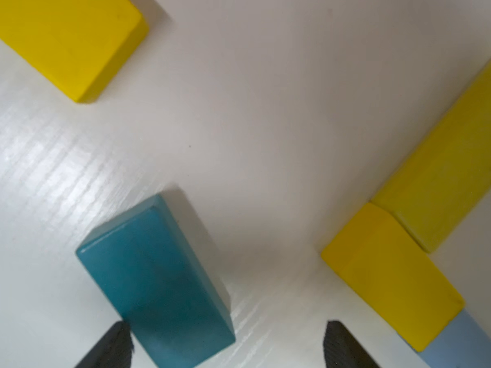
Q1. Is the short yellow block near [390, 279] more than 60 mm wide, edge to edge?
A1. no

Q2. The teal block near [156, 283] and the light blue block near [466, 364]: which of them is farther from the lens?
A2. The light blue block, I'd say.

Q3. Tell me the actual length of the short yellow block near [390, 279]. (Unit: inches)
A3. That's around 2.5 in.

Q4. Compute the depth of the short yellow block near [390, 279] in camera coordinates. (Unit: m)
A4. Somewhere near 0.110 m.

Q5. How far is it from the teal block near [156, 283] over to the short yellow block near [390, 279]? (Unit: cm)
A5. Approximately 9.1 cm.

